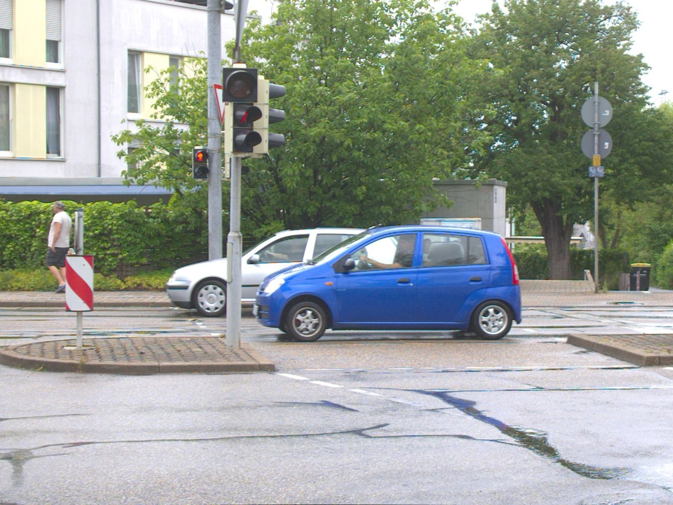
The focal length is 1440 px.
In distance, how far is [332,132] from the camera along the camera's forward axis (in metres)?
26.5

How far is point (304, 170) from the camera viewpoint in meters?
27.2

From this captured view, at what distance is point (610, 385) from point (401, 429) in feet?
11.7

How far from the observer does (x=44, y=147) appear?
143 feet

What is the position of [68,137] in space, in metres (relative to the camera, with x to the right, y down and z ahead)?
(-8.38, -3.56, 44.95)

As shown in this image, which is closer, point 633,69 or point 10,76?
point 10,76

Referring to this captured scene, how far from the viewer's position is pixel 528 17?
5133 centimetres

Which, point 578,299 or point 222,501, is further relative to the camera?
point 578,299

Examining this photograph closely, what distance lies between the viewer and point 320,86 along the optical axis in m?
28.5

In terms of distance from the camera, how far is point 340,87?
2912cm

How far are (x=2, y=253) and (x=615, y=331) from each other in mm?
15599

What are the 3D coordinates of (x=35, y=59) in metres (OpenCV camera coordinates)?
(-9.07, -5.77, 43.32)

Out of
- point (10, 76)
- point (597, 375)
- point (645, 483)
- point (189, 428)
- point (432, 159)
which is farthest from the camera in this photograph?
point (10, 76)

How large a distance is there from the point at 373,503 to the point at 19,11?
3691 cm

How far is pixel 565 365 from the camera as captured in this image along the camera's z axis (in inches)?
613

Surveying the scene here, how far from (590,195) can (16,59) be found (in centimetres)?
2027

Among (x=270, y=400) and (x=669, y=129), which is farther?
(x=669, y=129)

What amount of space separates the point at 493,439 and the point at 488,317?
7640mm

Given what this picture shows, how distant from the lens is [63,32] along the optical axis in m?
44.4

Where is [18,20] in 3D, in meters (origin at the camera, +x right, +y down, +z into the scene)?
(-9.49, -6.88, 42.91)

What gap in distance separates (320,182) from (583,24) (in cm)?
2556

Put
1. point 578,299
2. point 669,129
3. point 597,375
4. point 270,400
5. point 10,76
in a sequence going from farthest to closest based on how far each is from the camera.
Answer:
point 669,129, point 10,76, point 578,299, point 597,375, point 270,400

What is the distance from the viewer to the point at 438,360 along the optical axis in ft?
52.4
